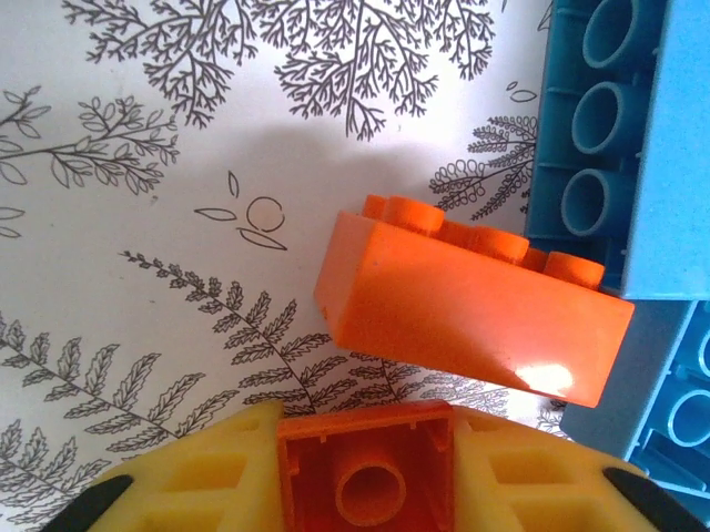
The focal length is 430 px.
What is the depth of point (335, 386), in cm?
9.8
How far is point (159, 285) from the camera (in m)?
0.09
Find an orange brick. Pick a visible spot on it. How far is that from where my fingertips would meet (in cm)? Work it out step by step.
Where the fingertips would meet: pixel (367, 424), depth ~ 9.4 cm
Orange brick: pixel (427, 290), depth ~ 6.4 cm
Ahead = object depth - fingertip depth = 6.4 - 9.4 = -3.0 cm
Right of the fingertips ~ 0.8 cm
Down from the fingertips ~ -3.1 cm
Distance = sqrt(ahead**2 + right**2 + down**2) = sqrt((-3.0)**2 + 0.8**2 + (-3.1)**2) = 4.4 cm
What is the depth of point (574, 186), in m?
0.09
